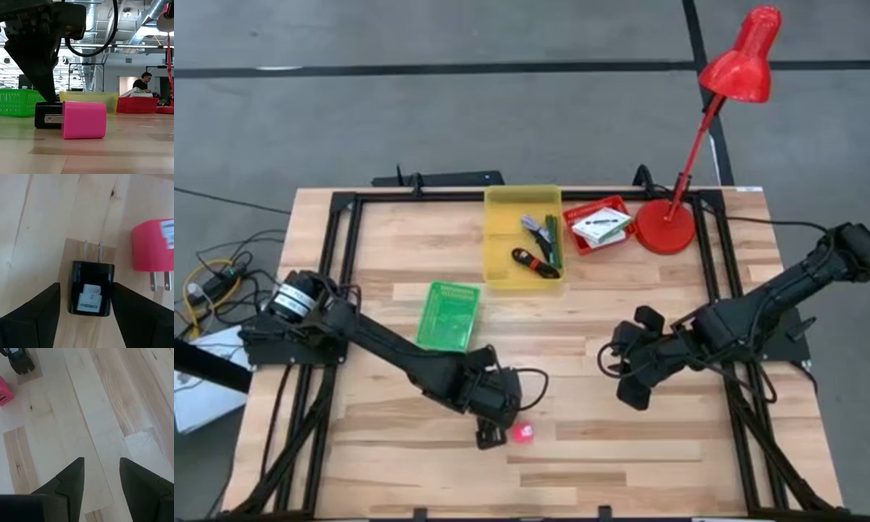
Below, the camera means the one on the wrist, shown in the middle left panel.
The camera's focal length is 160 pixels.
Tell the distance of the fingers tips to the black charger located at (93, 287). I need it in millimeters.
5 millimeters
